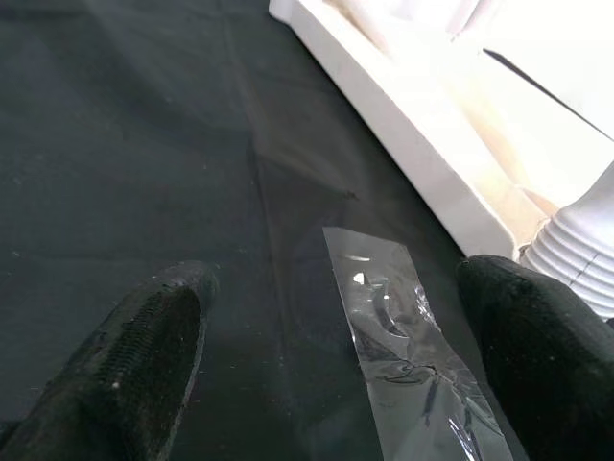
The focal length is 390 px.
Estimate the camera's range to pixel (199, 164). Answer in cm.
24.7 cm, roughly.
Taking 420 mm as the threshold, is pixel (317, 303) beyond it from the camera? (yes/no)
no
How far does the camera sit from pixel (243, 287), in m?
0.201 m or so.
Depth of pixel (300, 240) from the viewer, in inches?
Somewhere near 9.2 in.
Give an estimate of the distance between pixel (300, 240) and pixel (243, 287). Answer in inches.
It's about 2.0 in.
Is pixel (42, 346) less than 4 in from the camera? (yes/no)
no
